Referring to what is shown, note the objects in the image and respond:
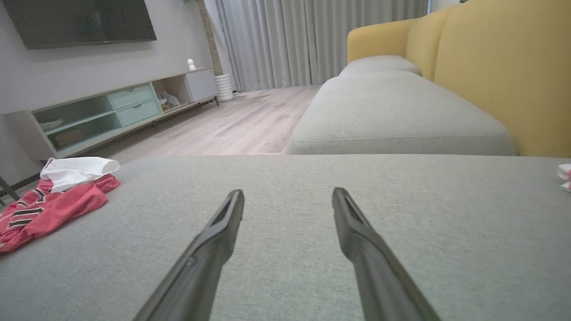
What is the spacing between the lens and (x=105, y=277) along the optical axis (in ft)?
0.73

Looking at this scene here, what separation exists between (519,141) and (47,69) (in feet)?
9.13

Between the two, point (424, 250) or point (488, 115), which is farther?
point (488, 115)

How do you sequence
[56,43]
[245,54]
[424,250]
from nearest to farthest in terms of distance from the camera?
[424,250] < [56,43] < [245,54]

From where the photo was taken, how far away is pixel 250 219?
260 mm

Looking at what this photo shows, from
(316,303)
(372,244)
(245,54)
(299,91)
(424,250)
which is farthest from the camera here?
(245,54)

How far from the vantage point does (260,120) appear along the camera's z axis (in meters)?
2.10

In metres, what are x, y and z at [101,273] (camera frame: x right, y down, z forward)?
(-0.197, 0.102, 0.228)

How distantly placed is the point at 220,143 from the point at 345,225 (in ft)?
5.66

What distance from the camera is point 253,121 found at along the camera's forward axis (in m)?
2.09

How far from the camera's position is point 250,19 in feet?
10.89

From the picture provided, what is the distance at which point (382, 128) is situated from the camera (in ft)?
1.83

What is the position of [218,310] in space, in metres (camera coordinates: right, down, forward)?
(-0.054, 0.106, 0.174)

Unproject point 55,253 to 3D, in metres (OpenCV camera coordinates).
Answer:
(-0.294, 0.097, 0.267)

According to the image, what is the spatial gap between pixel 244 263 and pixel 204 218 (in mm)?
97

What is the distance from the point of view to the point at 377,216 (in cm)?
23.4

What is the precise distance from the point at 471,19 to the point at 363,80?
45.4cm

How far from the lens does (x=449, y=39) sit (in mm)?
1046

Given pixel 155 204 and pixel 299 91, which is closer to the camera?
pixel 155 204

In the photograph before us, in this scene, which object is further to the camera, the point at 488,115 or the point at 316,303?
the point at 488,115

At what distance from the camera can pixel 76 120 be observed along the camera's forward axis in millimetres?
1626

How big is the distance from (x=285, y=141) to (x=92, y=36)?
1958 millimetres

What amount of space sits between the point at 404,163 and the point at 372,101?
0.44 meters
